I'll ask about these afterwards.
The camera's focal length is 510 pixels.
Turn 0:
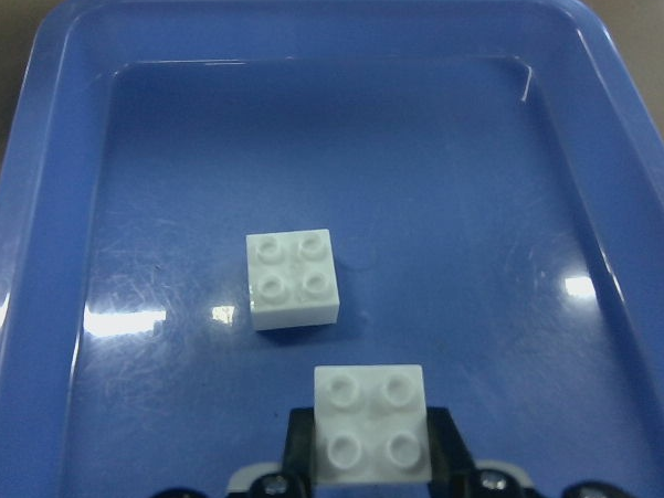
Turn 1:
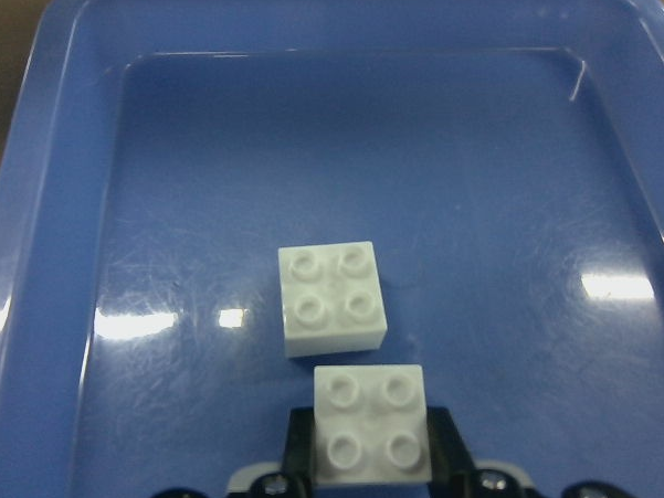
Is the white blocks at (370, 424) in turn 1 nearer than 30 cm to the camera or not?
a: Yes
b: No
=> a
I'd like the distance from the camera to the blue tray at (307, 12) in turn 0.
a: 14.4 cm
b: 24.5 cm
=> b
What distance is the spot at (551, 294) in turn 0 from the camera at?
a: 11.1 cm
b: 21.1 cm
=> b
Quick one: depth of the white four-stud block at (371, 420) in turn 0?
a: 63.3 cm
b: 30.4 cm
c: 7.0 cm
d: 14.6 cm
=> d
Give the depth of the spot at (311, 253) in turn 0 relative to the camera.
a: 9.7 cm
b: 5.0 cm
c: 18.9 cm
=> c
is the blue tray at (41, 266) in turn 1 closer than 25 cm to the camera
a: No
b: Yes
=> b
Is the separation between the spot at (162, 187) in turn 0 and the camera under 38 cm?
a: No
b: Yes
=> b
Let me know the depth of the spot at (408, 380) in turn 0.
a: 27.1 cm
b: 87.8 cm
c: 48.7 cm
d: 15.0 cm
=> d
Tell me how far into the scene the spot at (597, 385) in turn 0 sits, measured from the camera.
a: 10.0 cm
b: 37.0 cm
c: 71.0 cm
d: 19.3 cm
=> d
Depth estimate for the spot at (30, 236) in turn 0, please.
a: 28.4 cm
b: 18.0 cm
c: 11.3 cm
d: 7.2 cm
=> b
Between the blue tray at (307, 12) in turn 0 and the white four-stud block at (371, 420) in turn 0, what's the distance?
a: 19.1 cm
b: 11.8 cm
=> a
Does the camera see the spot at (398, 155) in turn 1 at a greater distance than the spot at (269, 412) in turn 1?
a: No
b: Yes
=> b
